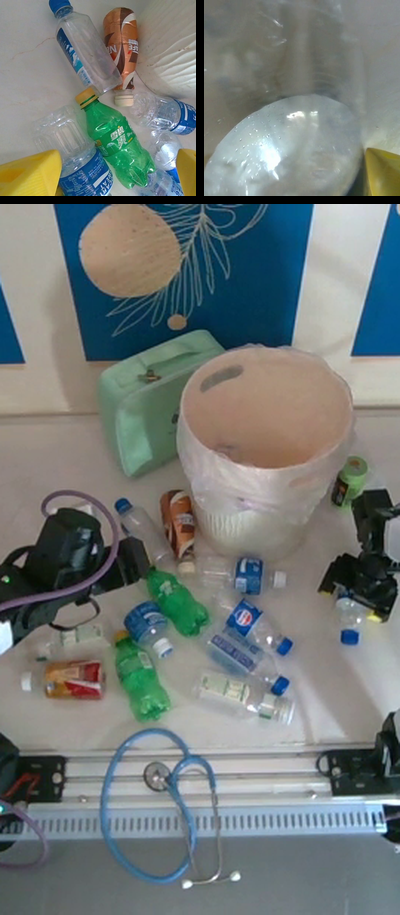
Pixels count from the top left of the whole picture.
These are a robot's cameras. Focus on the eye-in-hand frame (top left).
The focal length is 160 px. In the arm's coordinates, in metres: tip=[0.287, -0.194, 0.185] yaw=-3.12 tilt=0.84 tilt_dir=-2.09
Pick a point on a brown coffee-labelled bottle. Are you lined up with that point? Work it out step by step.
Brown coffee-labelled bottle: at (121, 45)
Where the gripper would land, going straight down: (70, 148)
Error right in the image ~ 0.072 m
Error up in the image ~ 0.156 m
Image right, in the arm's axes = (cos(yaw), sin(yaw)) = (cos(-3.12), sin(-3.12)) = (-1.000, -0.022)
Image up, in the arm's axes = (-sin(yaw), cos(yaw)) = (0.022, -1.000)
Move = error right * image right + error up * image up = 0.072 * (-1.000, -0.022) + 0.156 * (0.022, -1.000) = (-0.069, -0.158) m
Goal = tip + move = (0.287, -0.194) + (-0.069, -0.158) = (0.218, -0.352) m
Distance to move = sqrt((-0.069)**2 + (-0.158)**2) = 0.172 m
Lined up (within 0.02 m)? 0.172 >= 0.02, so no
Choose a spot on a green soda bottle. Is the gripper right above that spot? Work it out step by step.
Green soda bottle: at (115, 143)
Where the gripper would land, going straight down: (70, 148)
Error right in the image ~ 0.061 m
Error up in the image ~ 0.005 m
Image right, in the arm's axes = (cos(yaw), sin(yaw)) = (cos(-3.12), sin(-3.12)) = (-1.000, -0.022)
Image up, in the arm's axes = (-sin(yaw), cos(yaw)) = (0.022, -1.000)
Move = error right * image right + error up * image up = 0.061 * (-1.000, -0.022) + 0.005 * (0.022, -1.000) = (-0.061, -0.006) m
Goal = tip + move = (0.287, -0.194) + (-0.061, -0.006) = (0.226, -0.200) m
Distance to move = sqrt((-0.061)**2 + (-0.006)**2) = 0.061 m
Lined up (within 0.02 m)? 0.061 >= 0.02, so no
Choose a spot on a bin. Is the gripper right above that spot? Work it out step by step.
Bin: at (189, 49)
Where the gripper would land, going straight down: (70, 148)
Error right in the image ~ 0.132 m
Error up in the image ~ 0.126 m
Image right, in the arm's axes = (cos(yaw), sin(yaw)) = (cos(-3.12), sin(-3.12)) = (-1.000, -0.022)
Image up, in the arm's axes = (-sin(yaw), cos(yaw)) = (0.022, -1.000)
Move = error right * image right + error up * image up = 0.132 * (-1.000, -0.022) + 0.126 * (0.022, -1.000) = (-0.129, -0.129) m
Goal = tip + move = (0.287, -0.194) + (-0.129, -0.129) = (0.158, -0.323) m
Distance to move = sqrt((-0.129)**2 + (-0.129)**2) = 0.182 m
Lined up (within 0.02 m)? 0.182 >= 0.02, so no
